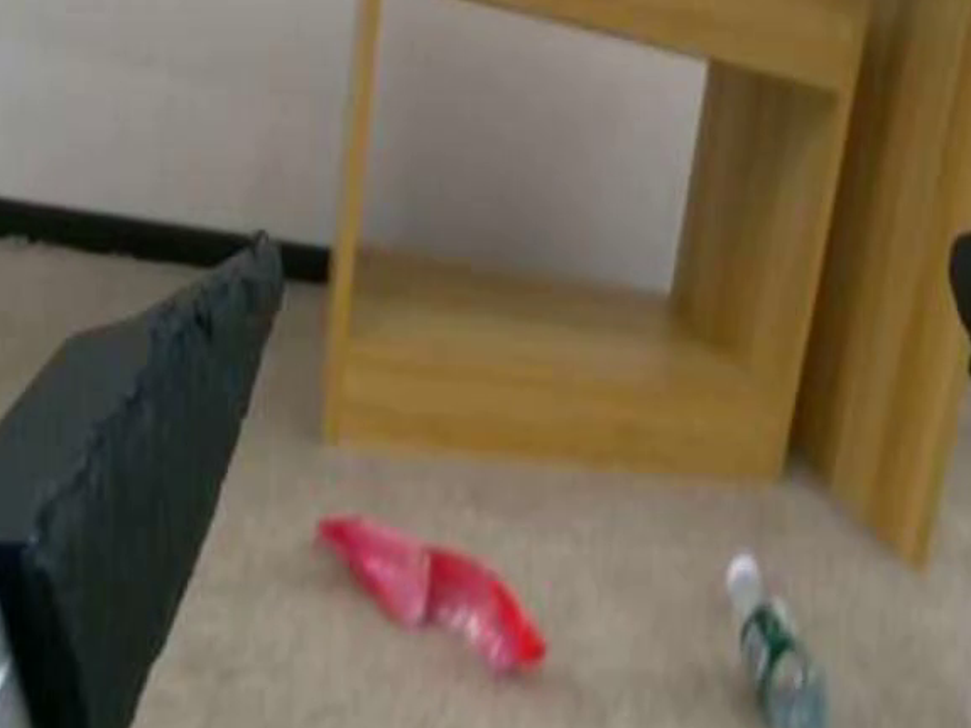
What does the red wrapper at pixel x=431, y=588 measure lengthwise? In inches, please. Lengthwise, the red wrapper at pixel x=431, y=588 comes in at around 8 in.
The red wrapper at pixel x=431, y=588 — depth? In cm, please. The distance from the camera to the red wrapper at pixel x=431, y=588 is 68 cm.
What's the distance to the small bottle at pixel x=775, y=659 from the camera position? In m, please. The small bottle at pixel x=775, y=659 lies at roughly 0.66 m from the camera.
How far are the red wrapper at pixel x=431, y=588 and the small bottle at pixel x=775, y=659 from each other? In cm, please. A straight line from the red wrapper at pixel x=431, y=588 to the small bottle at pixel x=775, y=659 would be 29 cm long.
